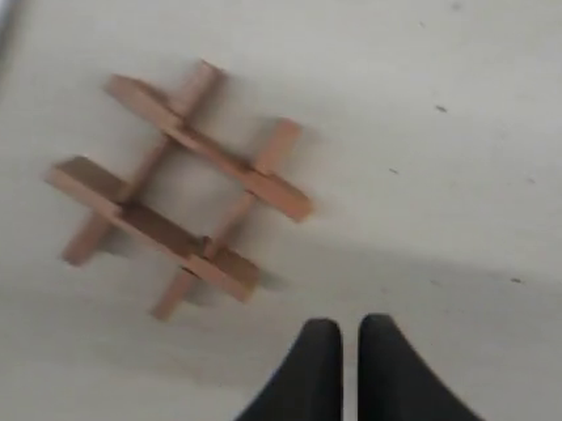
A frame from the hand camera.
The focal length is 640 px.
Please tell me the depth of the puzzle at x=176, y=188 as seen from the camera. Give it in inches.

Looks like 8.9 in.

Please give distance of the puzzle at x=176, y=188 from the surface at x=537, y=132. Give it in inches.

My estimate is 5.0 in.

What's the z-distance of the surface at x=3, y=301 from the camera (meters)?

Looks like 0.233 m.

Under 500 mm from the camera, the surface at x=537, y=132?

yep

